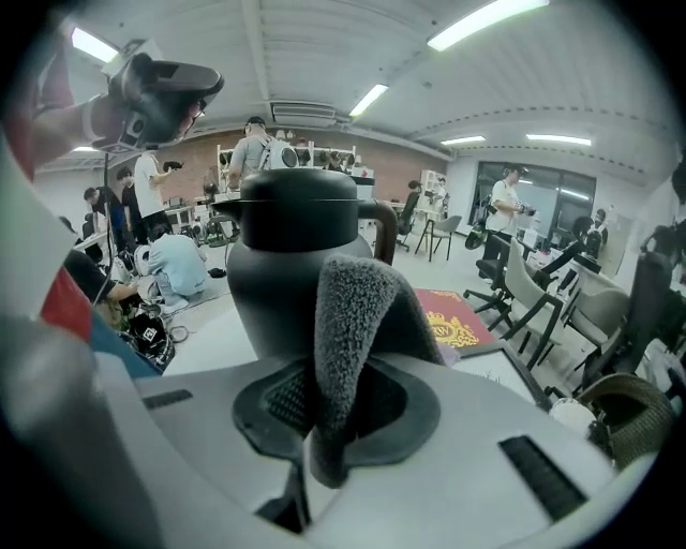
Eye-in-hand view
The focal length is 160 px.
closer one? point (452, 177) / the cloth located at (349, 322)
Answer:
the cloth located at (349, 322)
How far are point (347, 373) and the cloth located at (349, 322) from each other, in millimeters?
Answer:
around 28 mm
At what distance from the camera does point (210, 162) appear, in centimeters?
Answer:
around 288.8 cm
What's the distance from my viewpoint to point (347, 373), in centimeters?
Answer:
around 7.3 cm
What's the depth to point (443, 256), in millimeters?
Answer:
around 2609 mm
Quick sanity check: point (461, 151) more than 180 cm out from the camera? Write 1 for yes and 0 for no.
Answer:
1
